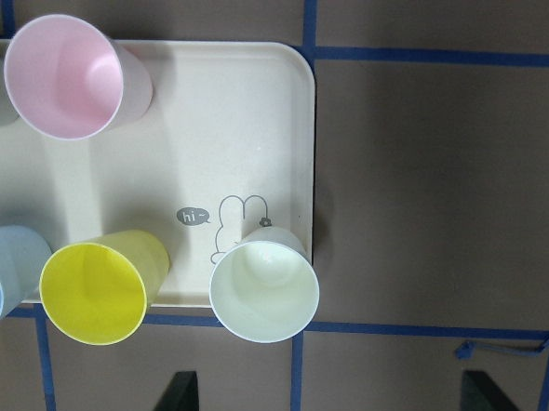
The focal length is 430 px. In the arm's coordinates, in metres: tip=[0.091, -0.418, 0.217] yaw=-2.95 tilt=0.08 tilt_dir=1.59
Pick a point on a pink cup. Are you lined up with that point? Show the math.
Pink cup: pixel (75, 84)
Going straight down, the gripper lands at: (319, 240)
Error right in the image ≈ -0.180 m
Error up in the image ≈ 0.133 m
Image right, in the arm's axes = (cos(yaw), sin(yaw)) = (cos(-2.95), sin(-2.95)) = (-0.982, -0.190)
Image up, in the arm's axes = (-sin(yaw), cos(yaw)) = (0.190, -0.982)
Move = error right × image right + error up × image up = -0.180 × (-0.982, -0.190) + 0.133 × (0.190, -0.982) = (0.202, -0.096) m
Goal = tip + move = (0.091, -0.418) + (0.202, -0.096) = (0.293, -0.514) m
Distance to move = √(0.202² + (-0.096)²) = 0.224 m
Lined up (within 0.02 m)? 0.224 ≥ 0.02, so no
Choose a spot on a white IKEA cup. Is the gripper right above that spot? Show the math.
White IKEA cup: pixel (263, 285)
Going straight down, the gripper lands at: (319, 240)
Error right in the image ≈ -0.051 m
Error up in the image ≈ -0.040 m
Image right, in the arm's axes = (cos(yaw), sin(yaw)) = (cos(-2.95), sin(-2.95)) = (-0.982, -0.190)
Image up, in the arm's axes = (-sin(yaw), cos(yaw)) = (0.190, -0.982)
Move = error right × image right + error up × image up = -0.051 × (-0.982, -0.190) + (-0.040) × (0.190, -0.982) = (0.042, 0.049) m
Goal = tip + move = (0.091, -0.418) + (0.042, 0.049) = (0.133, -0.369) m
Distance to move = √(0.042² + 0.049²) = 0.065 m
Lined up (within 0.02 m)? 0.065 ≥ 0.02, so no
